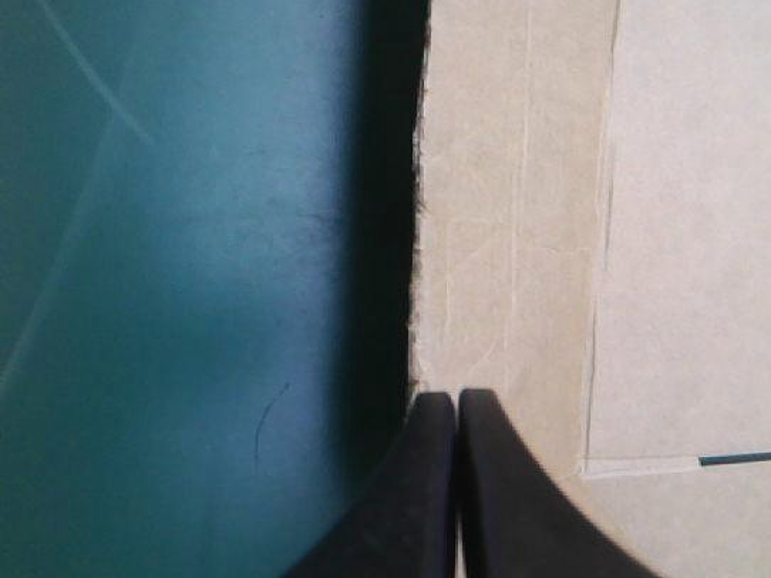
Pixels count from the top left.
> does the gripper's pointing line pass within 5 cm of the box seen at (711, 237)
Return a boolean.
false
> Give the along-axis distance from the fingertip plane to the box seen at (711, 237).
approximately 16.3 cm
